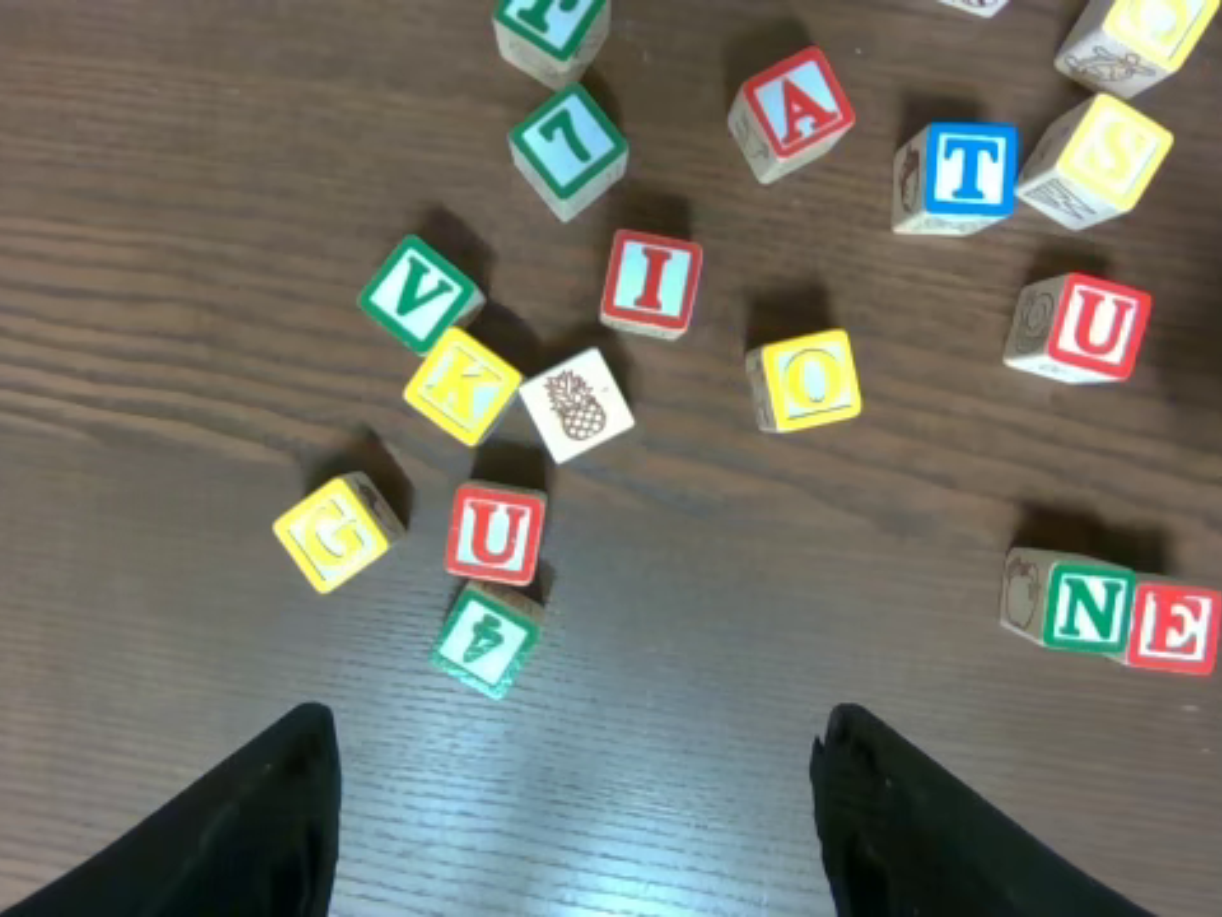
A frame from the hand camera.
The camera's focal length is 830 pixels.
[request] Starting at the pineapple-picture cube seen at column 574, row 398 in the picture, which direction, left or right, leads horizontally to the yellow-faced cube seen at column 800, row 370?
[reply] right
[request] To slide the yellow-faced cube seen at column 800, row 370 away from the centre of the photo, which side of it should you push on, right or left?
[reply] left
